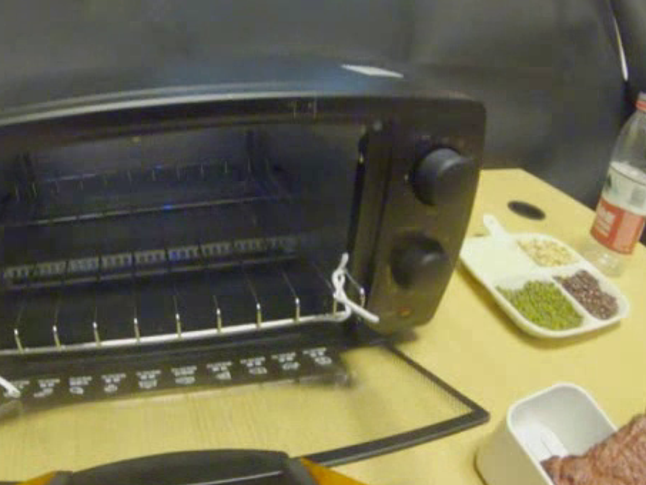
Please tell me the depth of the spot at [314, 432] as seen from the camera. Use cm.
About 26.7 centimeters

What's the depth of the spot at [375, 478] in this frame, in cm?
About 24.2 centimeters

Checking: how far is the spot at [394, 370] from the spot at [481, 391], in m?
About 0.073 meters

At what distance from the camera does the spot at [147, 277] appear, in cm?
About 33.8 centimeters

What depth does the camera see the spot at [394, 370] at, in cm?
About 32.8 centimeters

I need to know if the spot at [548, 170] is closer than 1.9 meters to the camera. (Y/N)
Y

